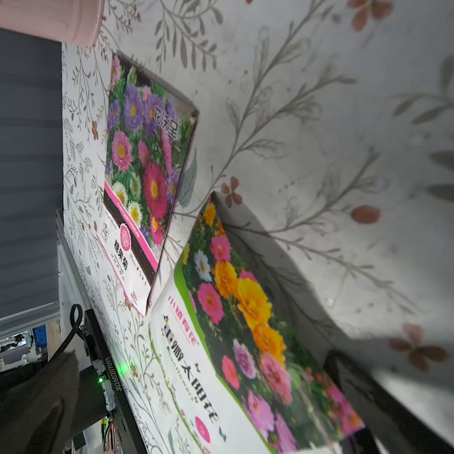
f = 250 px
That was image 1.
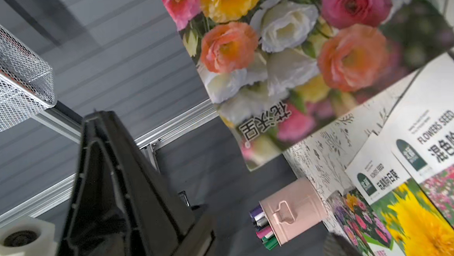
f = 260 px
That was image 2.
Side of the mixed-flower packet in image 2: right.
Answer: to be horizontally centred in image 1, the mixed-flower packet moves right.
